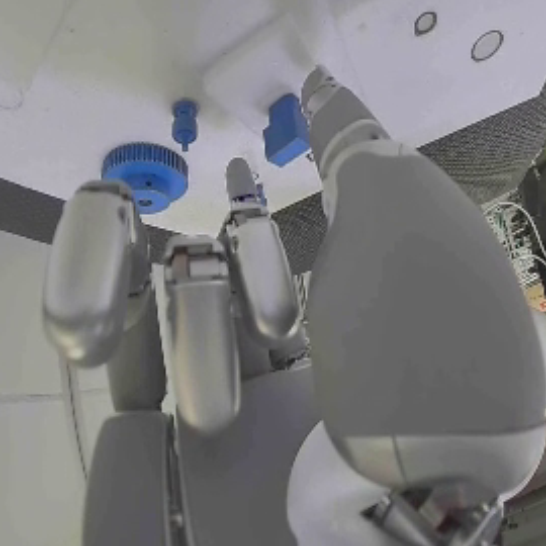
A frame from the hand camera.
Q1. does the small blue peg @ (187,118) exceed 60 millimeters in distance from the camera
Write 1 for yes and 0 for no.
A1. 1

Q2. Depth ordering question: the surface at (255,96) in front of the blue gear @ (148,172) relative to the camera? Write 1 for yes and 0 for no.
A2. 1

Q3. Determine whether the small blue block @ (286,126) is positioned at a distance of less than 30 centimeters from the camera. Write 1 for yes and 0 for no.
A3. 1

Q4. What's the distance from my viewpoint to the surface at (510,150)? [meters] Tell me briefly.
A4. Measured from the camera, the surface at (510,150) is 0.256 meters away.

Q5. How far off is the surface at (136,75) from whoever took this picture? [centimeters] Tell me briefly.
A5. In camera coordinates, the surface at (136,75) has a depth of 11.4 centimeters.

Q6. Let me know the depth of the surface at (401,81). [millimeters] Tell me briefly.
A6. The distance between the lens and the surface at (401,81) is 132 millimeters.

